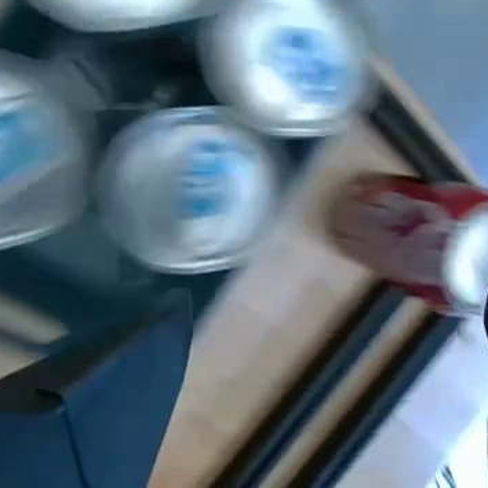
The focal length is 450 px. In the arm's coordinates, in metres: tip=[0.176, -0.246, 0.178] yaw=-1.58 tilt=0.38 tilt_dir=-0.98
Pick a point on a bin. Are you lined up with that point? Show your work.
Bin: pixel (83, 275)
Where the gripper would land: (230, 226)
Error right in the image ≈ -0.088 m
Error up in the image ≈ -0.025 m
Image right, in the arm's axes = (cos(yaw), sin(yaw)) = (cos(-1.58), sin(-1.58)) = (-0.009, -1.000)
Image up, in the arm's axes = (-sin(yaw), cos(yaw)) = (1.000, -0.009)
Move = error right × image right + error up × image up = -0.088 × (-0.009, -1.000) + (-0.025) × (1.000, -0.009) = (-0.024, 0.088) m
Goal = tip + move = (0.176, -0.246) + (-0.024, 0.088) = (0.152, -0.158) m
Length of the move = √((-0.024)² + 0.088²) = 0.091 m
Lined up (within 0.02 m)? 0.091 ≥ 0.02, so no
